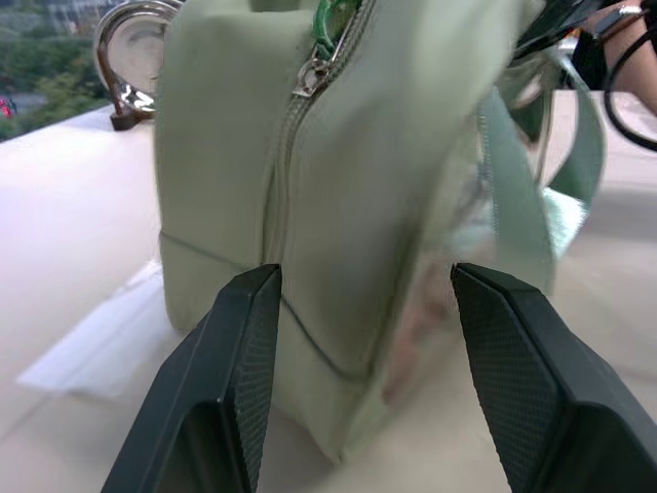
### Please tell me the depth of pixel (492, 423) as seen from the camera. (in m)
around 0.079 m

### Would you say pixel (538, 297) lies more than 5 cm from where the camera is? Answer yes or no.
yes

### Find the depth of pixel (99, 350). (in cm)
around 21.4 cm

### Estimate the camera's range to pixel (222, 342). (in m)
around 0.067 m

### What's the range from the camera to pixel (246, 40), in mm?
around 118 mm

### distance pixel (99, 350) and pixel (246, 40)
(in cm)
around 18.0 cm

